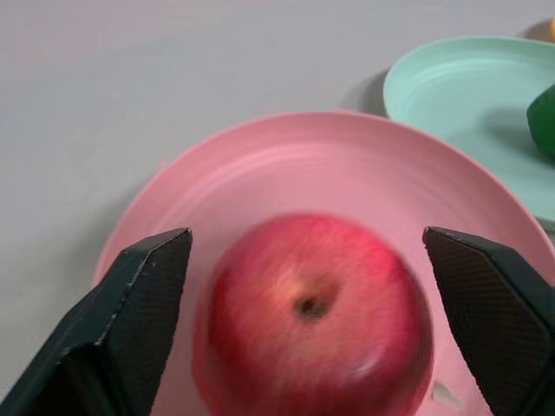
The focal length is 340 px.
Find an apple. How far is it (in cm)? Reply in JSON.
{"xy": [312, 321], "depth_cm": 8.5}
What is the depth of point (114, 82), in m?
0.29
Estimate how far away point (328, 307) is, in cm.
8.7
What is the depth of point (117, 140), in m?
0.24
